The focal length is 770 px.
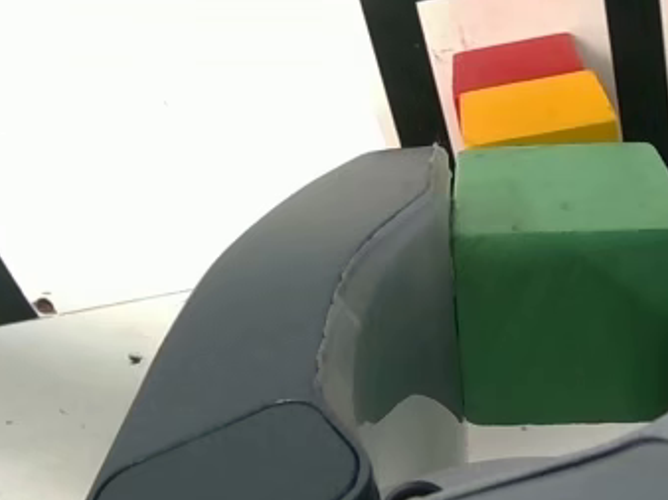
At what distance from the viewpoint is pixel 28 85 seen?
0.29 meters

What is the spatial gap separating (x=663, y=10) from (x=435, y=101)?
0.08 metres

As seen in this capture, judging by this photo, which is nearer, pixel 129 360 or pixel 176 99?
pixel 176 99

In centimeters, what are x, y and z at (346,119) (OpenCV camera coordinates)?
(0.5, -4.7, 27.9)

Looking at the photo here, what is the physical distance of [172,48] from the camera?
10.82 inches

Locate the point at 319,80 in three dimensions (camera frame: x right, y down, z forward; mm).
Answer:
(-5, -60, 273)

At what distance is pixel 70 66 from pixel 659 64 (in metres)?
0.21

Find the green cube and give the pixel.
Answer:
[568, 281]

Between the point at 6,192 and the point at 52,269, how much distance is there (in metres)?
0.04

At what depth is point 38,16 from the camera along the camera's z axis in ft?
0.91

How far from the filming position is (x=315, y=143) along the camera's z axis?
11.25 inches

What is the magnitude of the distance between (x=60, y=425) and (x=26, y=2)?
19.7cm

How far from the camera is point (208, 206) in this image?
306mm

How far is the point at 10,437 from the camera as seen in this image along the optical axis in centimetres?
38.6

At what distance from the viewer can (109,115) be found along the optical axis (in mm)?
291

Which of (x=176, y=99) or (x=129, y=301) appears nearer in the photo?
(x=176, y=99)

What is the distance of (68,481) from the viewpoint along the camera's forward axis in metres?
0.40
